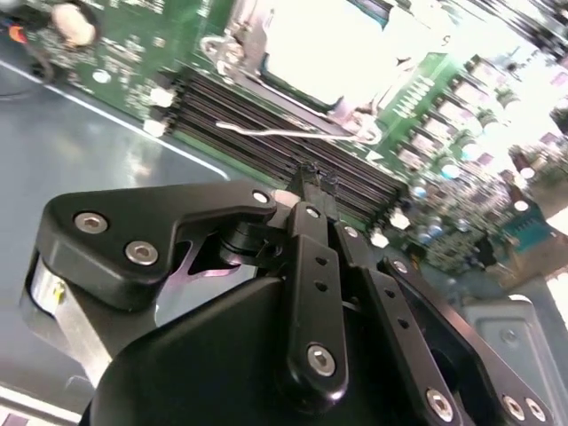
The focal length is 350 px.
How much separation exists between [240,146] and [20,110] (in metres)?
0.12

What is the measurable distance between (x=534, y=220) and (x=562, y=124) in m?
0.06

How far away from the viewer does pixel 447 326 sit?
0.317 feet

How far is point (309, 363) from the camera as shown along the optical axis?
61mm

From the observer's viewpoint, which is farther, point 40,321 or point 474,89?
point 474,89

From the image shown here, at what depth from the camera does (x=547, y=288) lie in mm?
186

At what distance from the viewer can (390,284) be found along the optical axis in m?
0.10

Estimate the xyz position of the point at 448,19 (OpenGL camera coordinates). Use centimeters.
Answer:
(7.1, 8.1, -14.8)

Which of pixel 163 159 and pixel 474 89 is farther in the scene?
pixel 163 159

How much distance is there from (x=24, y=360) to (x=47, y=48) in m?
0.17

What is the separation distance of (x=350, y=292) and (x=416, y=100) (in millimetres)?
117

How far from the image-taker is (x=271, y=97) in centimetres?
18.4

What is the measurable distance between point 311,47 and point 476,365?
0.455 feet

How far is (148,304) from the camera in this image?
72mm

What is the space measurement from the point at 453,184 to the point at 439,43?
0.08m

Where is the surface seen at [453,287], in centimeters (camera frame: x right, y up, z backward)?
(11.8, -5.2, -24.2)

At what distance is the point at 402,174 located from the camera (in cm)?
20.4

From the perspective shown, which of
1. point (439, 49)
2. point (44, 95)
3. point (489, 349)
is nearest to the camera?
point (489, 349)

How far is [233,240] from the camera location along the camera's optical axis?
10.9 cm

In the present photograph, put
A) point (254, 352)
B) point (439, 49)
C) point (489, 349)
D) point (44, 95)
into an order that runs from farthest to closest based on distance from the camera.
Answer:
point (44, 95)
point (439, 49)
point (489, 349)
point (254, 352)

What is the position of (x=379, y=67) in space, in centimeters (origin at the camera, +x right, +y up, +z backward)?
(4.5, 6.7, -16.2)

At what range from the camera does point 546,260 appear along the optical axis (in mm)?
193

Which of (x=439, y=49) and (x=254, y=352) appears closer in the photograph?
(x=254, y=352)
